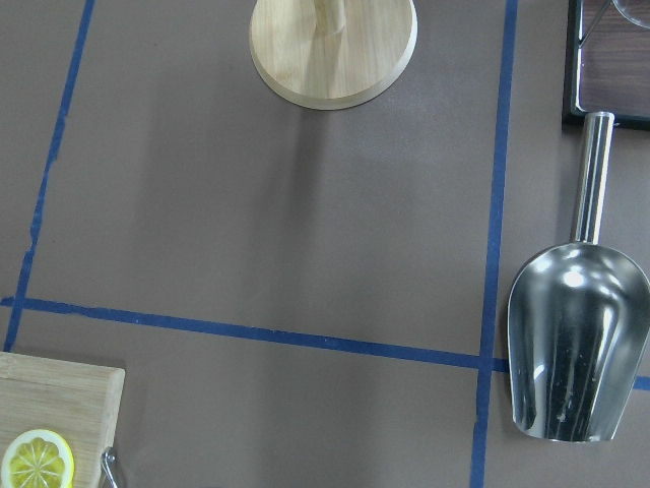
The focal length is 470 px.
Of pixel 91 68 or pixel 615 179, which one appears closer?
pixel 615 179

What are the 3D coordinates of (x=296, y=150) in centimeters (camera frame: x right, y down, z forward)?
(-2.7, -8.1, 41.4)

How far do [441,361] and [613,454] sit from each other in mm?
141

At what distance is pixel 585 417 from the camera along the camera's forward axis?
1.091 ft

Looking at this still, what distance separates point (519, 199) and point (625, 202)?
0.271ft

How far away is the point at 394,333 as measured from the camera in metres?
0.378

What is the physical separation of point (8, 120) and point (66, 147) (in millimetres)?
70

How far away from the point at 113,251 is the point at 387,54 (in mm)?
297

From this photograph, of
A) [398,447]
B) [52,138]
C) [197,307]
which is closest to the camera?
[398,447]

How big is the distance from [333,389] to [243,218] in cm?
16.3

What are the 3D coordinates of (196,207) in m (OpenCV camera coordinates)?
(-0.114, -0.030, 0.414)

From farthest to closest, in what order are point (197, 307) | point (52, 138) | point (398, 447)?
point (52, 138) > point (197, 307) > point (398, 447)

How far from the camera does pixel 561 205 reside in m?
0.383

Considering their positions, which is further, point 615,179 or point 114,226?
point 114,226

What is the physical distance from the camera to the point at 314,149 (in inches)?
16.24

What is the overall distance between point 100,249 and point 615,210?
43.7cm

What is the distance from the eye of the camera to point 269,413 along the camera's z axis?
377mm

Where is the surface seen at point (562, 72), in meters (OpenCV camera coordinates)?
(0.203, -0.146, 0.403)

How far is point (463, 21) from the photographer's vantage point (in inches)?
16.54

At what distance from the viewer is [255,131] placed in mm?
421

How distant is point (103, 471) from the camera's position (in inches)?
14.69

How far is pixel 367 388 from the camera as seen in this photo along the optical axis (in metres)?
0.373
